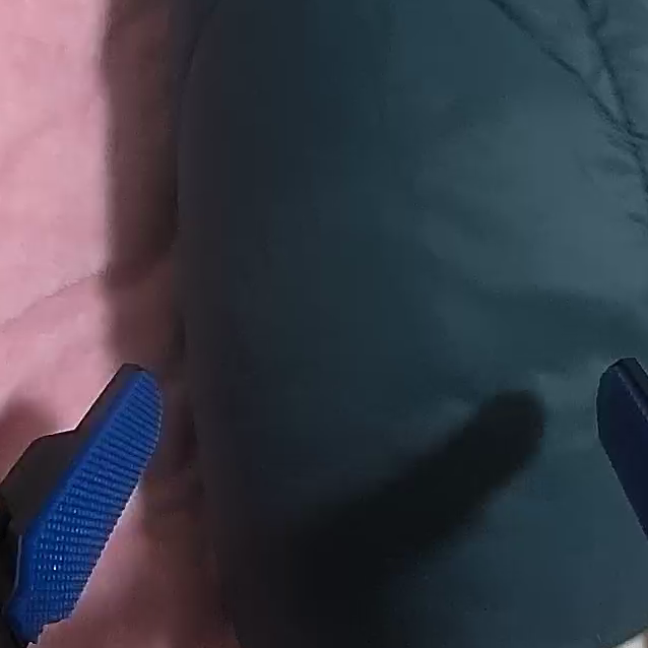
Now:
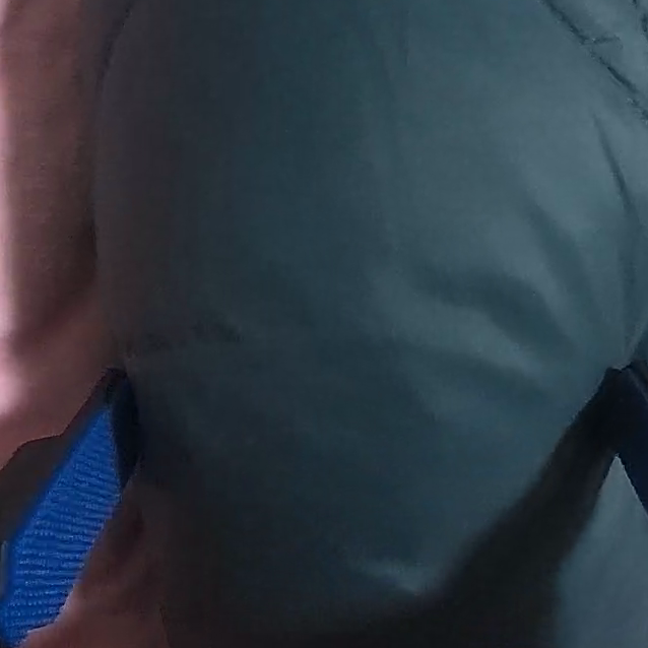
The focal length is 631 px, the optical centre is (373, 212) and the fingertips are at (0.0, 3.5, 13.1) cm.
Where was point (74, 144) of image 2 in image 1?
[163, 132]
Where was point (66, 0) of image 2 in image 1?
[156, 24]
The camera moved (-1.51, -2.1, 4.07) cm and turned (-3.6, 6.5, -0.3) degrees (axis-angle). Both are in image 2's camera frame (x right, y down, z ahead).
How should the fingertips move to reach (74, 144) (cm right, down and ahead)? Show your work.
In image 1: (163, 132)
Lens distortion: large, but it has little effect on this depth
With the camera's turn undone = (163, 132) rotated by (3.6, -6.5, 0.3) degrees = (78, 85)
Disparity in y = 85 - 144 = -59 px
Pixels from centre = 85 - 212 = -127 px
Depth = (focal length * move down - pixels from centre * move ahead) / disparity = (631 * (-2.1) - (-127) * 4.07) / (-59) = (-1325.1 - (-516.89)) / (-59) = -808.21 / (-59) = 13.7 cm
Right of the camera ~ -7.0 cm
Down from the camera ~ -1.6 cm
From the fingertips = (right, down, depth) - fingertips = (-7.0, -1.6, 13.7) - (0.0, 3.5, 13.1) = (-7.0, -5.1, 0.6) cm
Between the fingers? no
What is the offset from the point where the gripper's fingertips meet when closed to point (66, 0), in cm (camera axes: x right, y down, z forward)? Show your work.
In image 1: (156, 24)
Lens distortion: too large to triangulate
Depth by eye ~ 14.2 cm
Right of the camera ~ -7.9 cm
Down from the camera ~ -5.5 cm
From the fingertips = (right, down, depth) - fingertips = (-7.9, -5.5, 14.2) - (0.0, 3.5, 13.1) = (-7.9, -9.0, 1.1) cm
Between the fingers? no
